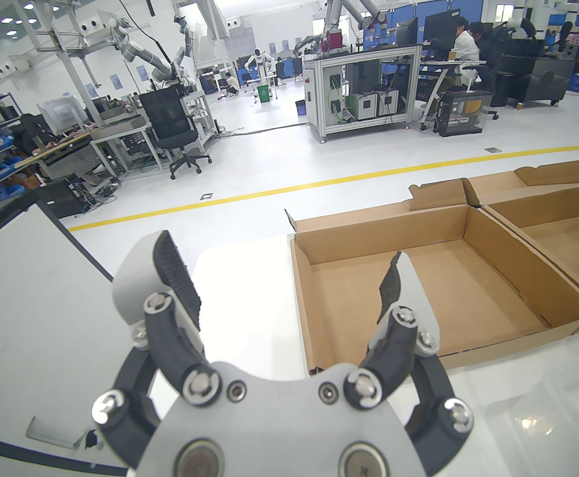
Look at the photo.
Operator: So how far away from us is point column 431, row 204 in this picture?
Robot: 459 mm
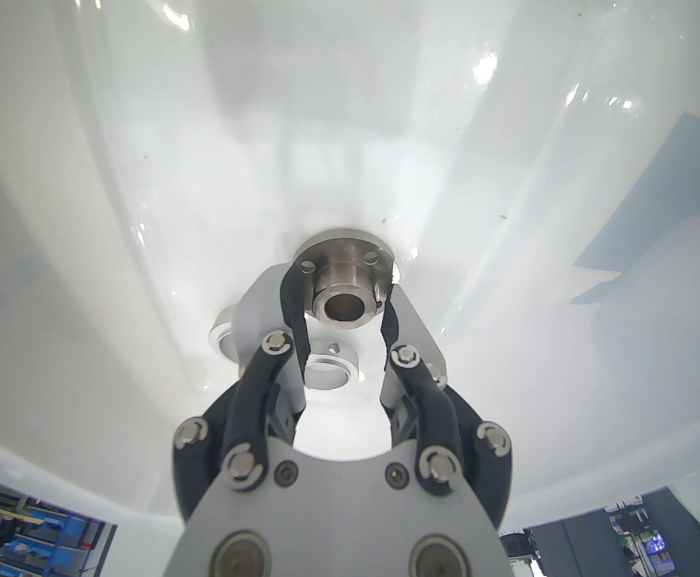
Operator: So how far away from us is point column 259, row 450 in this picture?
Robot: 62 mm
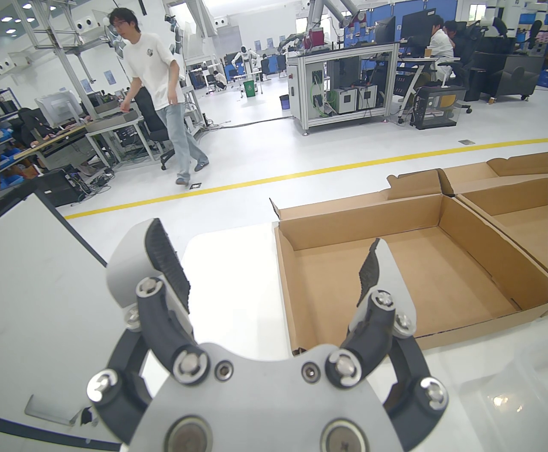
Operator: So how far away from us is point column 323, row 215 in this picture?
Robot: 381 mm
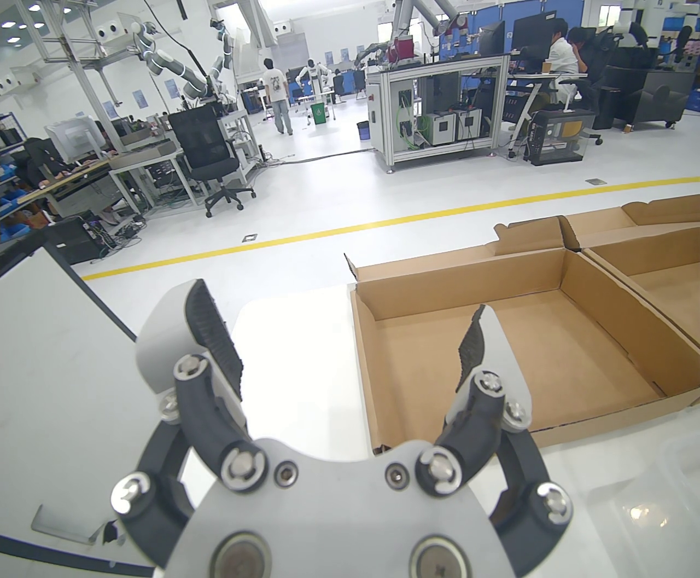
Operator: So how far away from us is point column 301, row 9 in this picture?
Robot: 4469 mm
